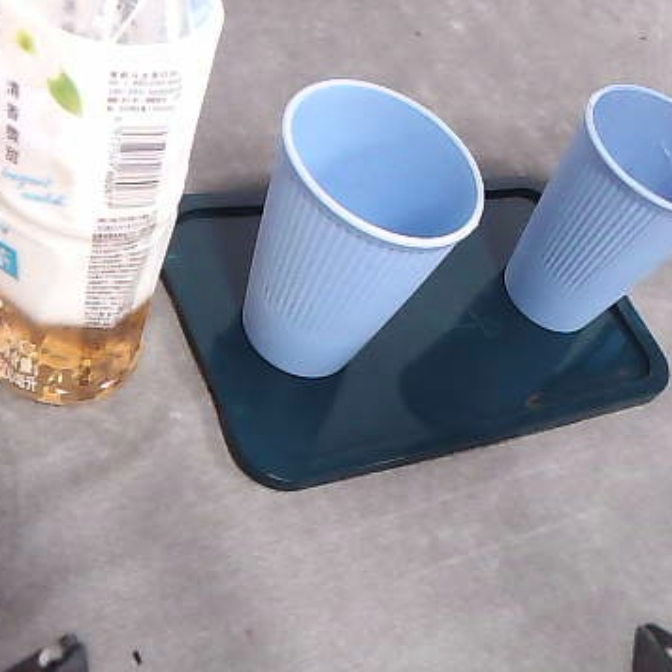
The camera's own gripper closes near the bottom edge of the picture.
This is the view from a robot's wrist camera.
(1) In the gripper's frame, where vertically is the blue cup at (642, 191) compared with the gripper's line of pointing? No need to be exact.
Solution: 2 inches up
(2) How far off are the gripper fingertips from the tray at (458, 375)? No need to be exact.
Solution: about 13 inches
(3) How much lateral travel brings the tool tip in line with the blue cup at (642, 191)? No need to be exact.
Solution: 5 inches to the right
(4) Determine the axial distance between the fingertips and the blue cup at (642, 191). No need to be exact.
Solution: about 12 inches
